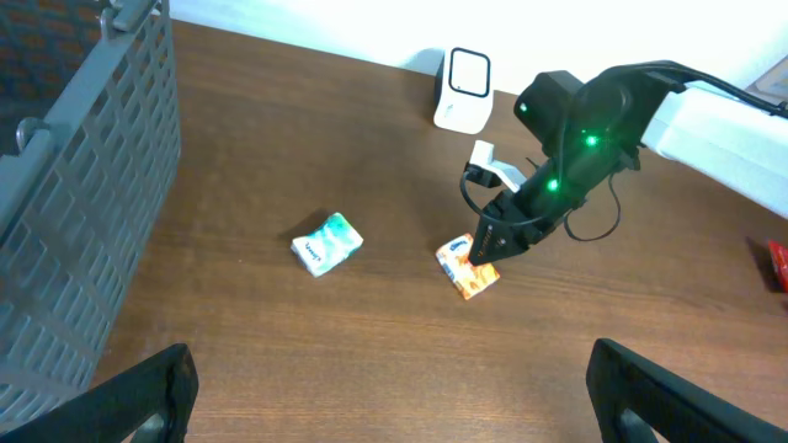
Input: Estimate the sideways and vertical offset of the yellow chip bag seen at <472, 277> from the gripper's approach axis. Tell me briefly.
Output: The gripper should go 10.1 centimetres right and 22.7 centimetres down.
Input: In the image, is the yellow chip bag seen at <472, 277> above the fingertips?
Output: Yes.
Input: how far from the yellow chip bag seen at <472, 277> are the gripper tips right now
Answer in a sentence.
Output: From the end effector fingertips to the yellow chip bag seen at <472, 277> it is 44.8 centimetres.
